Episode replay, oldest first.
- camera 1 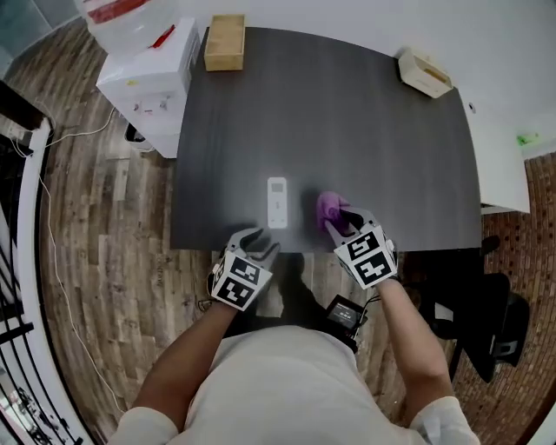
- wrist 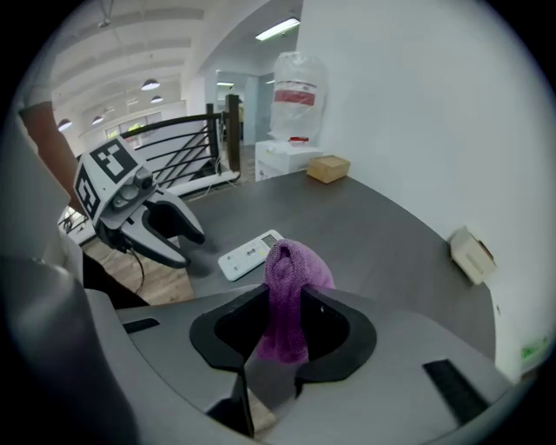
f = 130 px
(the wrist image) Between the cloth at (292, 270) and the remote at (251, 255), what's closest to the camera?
the cloth
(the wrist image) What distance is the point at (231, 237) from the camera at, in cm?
approx. 27.8 cm
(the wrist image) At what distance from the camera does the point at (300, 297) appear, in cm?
approx. 7.6 cm
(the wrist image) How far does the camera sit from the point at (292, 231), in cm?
approx. 31.7 cm
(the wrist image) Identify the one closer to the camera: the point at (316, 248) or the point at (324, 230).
the point at (316, 248)
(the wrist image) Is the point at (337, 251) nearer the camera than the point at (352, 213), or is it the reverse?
the point at (337, 251)
